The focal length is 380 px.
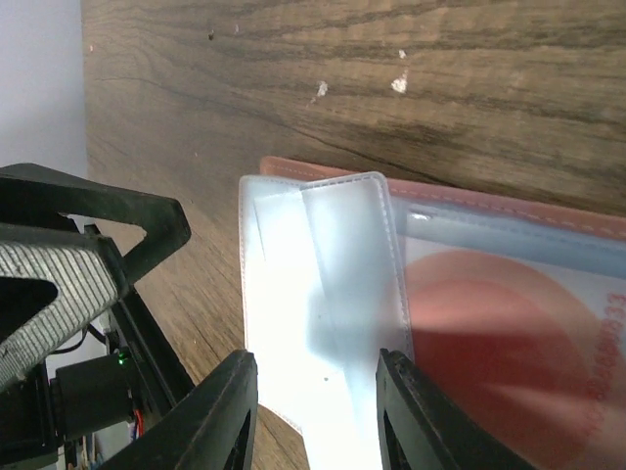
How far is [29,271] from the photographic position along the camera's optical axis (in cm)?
9.2

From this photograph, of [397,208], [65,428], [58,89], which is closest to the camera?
[397,208]

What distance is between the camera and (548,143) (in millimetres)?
77

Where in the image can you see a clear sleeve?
[322,264]

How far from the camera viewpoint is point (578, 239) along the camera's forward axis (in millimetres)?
70

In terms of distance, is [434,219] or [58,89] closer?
[434,219]

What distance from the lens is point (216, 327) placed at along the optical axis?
0.218m

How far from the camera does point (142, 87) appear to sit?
28.2cm

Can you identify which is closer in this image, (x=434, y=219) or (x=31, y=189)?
(x=434, y=219)

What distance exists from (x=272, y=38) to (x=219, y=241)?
0.337 feet

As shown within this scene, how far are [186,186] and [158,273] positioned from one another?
0.097 meters

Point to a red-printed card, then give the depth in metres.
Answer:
[509, 333], 0.083 metres

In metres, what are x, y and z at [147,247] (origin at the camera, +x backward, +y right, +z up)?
(-0.131, -0.057, -0.004)

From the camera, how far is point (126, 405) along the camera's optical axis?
0.339m

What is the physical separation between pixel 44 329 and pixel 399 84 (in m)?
0.114

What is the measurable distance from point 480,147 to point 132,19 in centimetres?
29.9

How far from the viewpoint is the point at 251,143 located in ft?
0.550

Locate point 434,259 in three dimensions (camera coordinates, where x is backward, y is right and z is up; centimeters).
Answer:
(-9.3, 3.0, -0.6)

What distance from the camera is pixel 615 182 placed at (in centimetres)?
6.9
